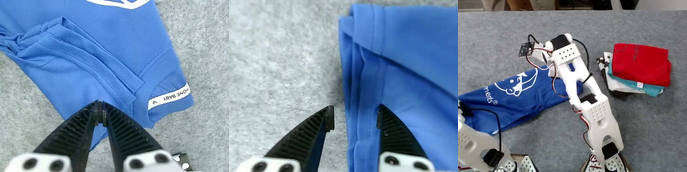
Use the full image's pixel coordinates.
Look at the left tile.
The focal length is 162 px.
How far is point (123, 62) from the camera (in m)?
0.165
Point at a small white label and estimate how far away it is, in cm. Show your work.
Pixel: (168, 97)
Edge pixels: (148, 106), (189, 88)
Span in pixels = sqrt((189 - 148)**2 + (106 - 88)**2) = 45 px
Actual span ~ 4.8 cm
Depth = focal length * actual span / span in pixels = 162 * 4.8 / 45 = 17.3 cm
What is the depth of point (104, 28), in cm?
15.4
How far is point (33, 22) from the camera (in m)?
0.151
